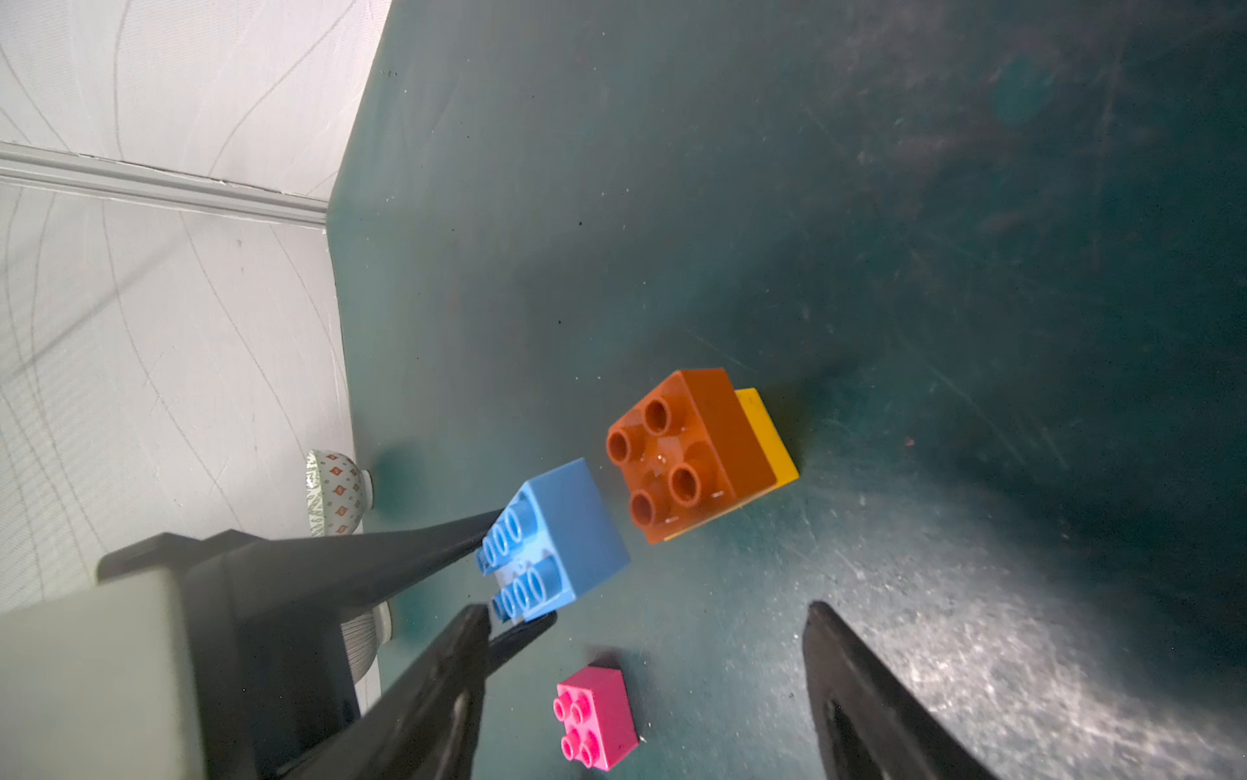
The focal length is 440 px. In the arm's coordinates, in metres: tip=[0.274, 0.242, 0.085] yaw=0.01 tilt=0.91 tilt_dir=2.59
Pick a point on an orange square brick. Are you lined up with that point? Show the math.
Orange square brick: at (686, 453)
Spot straight below the gripper: (797, 544)
Gap right in the image ≈ 0.002 m
Gap up in the image ≈ 0.036 m
Image right, in the arm's axes = (cos(yaw), sin(yaw)) = (cos(0.01), sin(0.01)) = (1.000, 0.010)
Image up, in the arm's axes = (-sin(yaw), cos(yaw)) = (-0.010, 1.000)
Move = gap right × image right + gap up × image up = 0.002 × (1.000, 0.010) + 0.036 × (-0.010, 1.000) = (0.002, 0.036) m
Goal = tip + move = (0.274, 0.242) + (0.002, 0.036) = (0.276, 0.278) m
Length of the move = √(0.002² + 0.036²) = 0.036 m
Lined up (within 0.02 m)? 0.036 ≥ 0.02, so no
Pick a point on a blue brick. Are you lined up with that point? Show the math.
Blue brick: at (552, 550)
Spot straight below the gripper: (797, 544)
Gap right in the image ≈ -0.031 m
Gap up in the image ≈ 0.008 m
Image right, in the arm's axes = (cos(yaw), sin(yaw)) = (cos(0.01), sin(0.01)) = (1.000, 0.010)
Image up, in the arm's axes = (-sin(yaw), cos(yaw)) = (-0.010, 1.000)
Move = gap right × image right + gap up × image up = -0.031 × (1.000, 0.010) + 0.008 × (-0.010, 1.000) = (-0.031, 0.008) m
Goal = tip + move = (0.274, 0.242) + (-0.031, 0.008) = (0.243, 0.250) m
Length of the move = √((-0.031)² + 0.008²) = 0.032 m
Lined up (within 0.02 m)? 0.032 ≥ 0.02, so no
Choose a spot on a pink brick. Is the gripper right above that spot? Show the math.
Pink brick: at (591, 705)
Spot straight below the gripper: (797, 544)
Gap right in the image ≈ -0.087 m
Gap up in the image ≈ -0.090 m
Image right, in the arm's axes = (cos(yaw), sin(yaw)) = (cos(0.01), sin(0.01)) = (1.000, 0.010)
Image up, in the arm's axes = (-sin(yaw), cos(yaw)) = (-0.010, 1.000)
Move = gap right × image right + gap up × image up = -0.087 × (1.000, 0.010) + (-0.090) × (-0.010, 1.000) = (-0.086, -0.091) m
Goal = tip + move = (0.274, 0.242) + (-0.086, -0.091) = (0.188, 0.151) m
Length of the move = √((-0.086)² + (-0.091)²) = 0.125 m
Lined up (within 0.02 m)? 0.125 ≥ 0.02, so no
